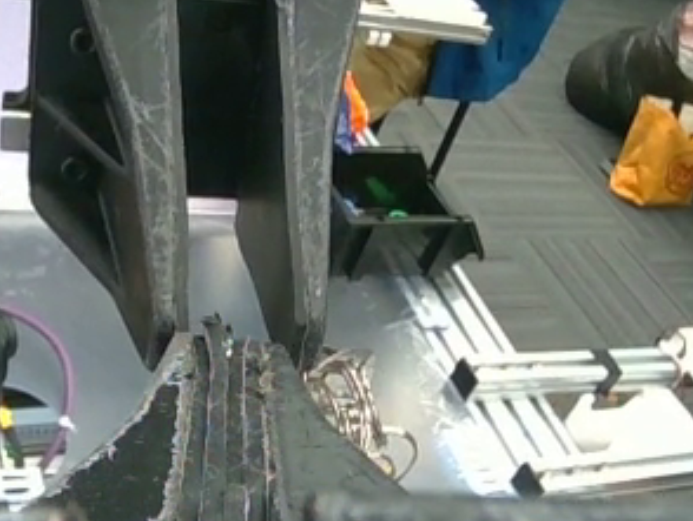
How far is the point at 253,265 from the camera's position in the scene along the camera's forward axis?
19.2 cm

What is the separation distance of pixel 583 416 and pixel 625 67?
108.16 inches

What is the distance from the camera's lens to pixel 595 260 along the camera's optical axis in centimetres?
276.5

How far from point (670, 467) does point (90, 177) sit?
0.74 metres

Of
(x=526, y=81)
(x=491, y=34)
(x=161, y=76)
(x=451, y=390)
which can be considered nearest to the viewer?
(x=161, y=76)

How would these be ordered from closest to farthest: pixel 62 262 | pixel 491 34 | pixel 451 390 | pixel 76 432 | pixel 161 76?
pixel 161 76, pixel 76 432, pixel 62 262, pixel 451 390, pixel 491 34

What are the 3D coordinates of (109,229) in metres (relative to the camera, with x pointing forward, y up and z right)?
(0.188, 0.006, -0.049)

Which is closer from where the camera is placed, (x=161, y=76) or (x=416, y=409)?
(x=161, y=76)

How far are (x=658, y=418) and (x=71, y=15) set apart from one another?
0.82m

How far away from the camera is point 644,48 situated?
3.32 metres

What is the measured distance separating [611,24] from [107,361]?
410.6cm

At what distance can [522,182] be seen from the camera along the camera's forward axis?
2.99 metres

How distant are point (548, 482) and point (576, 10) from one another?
13.089 ft

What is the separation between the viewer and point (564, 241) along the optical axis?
279.1cm

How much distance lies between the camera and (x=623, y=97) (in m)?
3.39

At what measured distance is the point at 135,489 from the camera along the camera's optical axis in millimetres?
83

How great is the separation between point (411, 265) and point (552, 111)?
272.3 cm

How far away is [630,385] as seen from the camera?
913mm

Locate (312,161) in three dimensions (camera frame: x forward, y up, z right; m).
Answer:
(0.172, 0.018, -0.007)

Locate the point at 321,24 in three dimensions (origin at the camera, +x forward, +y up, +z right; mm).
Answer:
(181, 46, -5)

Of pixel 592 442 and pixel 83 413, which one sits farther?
pixel 592 442

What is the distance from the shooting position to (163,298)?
157 mm

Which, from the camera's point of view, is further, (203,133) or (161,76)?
(203,133)
